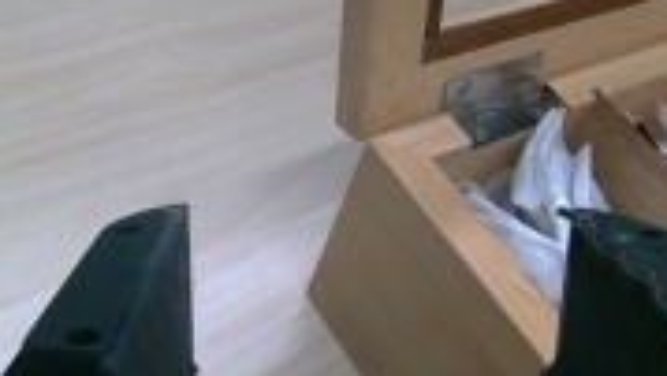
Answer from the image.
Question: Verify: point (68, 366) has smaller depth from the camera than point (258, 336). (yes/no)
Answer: yes

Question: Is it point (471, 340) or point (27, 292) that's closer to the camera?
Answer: point (471, 340)

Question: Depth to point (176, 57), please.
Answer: 32.2 centimetres

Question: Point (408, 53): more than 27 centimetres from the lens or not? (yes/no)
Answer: no

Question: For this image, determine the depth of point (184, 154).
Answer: 28.9 centimetres

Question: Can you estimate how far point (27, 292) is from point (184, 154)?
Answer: 7.6 centimetres

